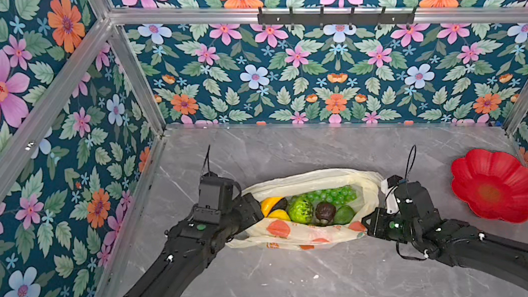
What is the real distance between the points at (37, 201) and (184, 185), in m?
0.379
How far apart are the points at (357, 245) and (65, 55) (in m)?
0.826
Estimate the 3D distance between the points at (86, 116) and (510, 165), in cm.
115.9
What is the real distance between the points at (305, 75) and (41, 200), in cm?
72.9
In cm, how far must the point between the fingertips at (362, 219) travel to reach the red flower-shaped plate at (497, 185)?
46.0
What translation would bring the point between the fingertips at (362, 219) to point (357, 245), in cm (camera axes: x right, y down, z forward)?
-0.5, 7.8, 5.6
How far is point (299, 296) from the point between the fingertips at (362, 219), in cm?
23.8
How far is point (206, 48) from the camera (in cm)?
104.1
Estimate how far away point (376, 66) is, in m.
1.101
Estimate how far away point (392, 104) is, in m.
1.201
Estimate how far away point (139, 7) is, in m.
0.943
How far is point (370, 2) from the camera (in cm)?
94.2
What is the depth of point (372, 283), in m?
0.902
